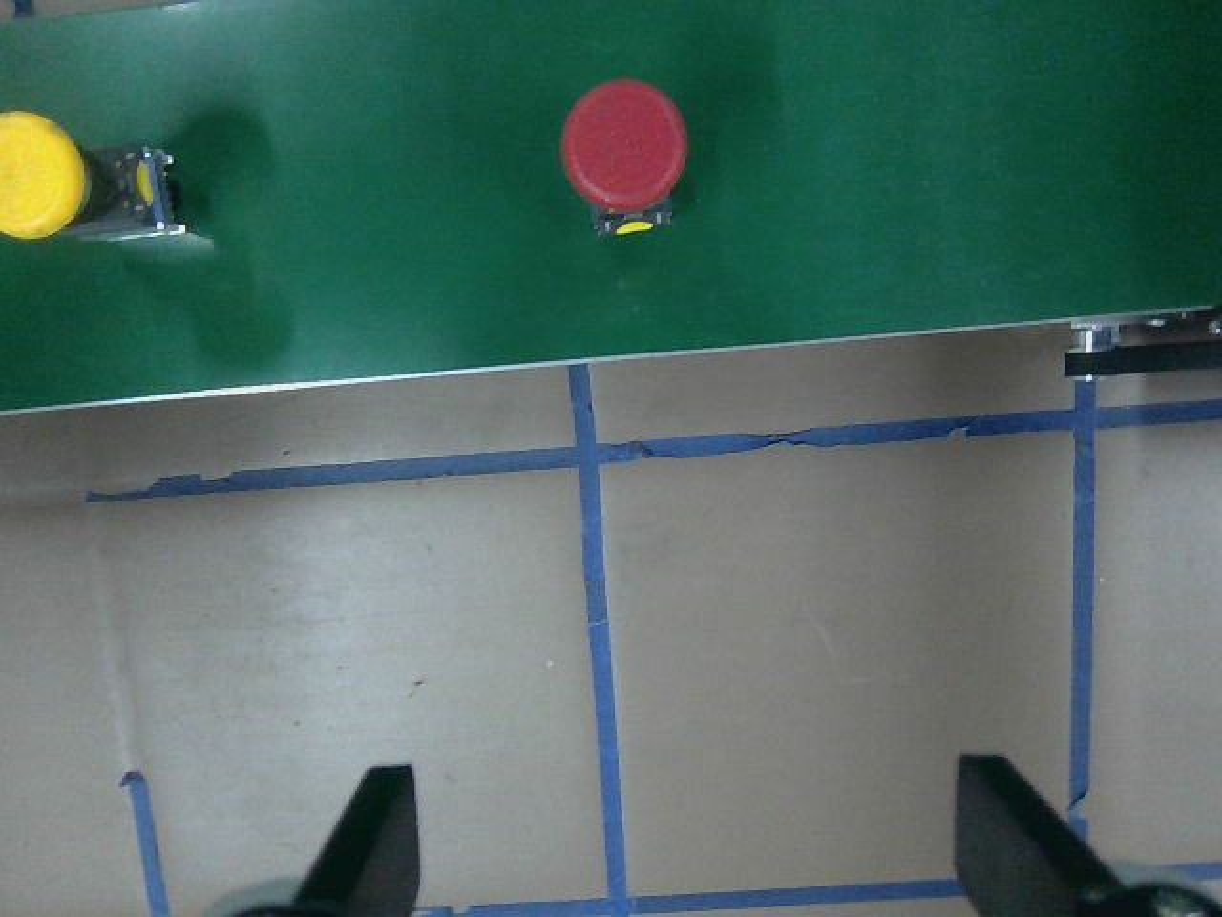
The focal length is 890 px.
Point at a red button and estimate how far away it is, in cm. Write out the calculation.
Pixel: (625, 134)
Edge pixels: (624, 81), (624, 211)
Span in the image = 211 - 81 = 130 px
Real span ~ 4.2 cm
Distance = focal length * real span / span in the image = 890 * 4.2 / 130 = 28.8 cm
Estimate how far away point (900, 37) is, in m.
0.333
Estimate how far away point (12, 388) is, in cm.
35.9
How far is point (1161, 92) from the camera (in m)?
0.334
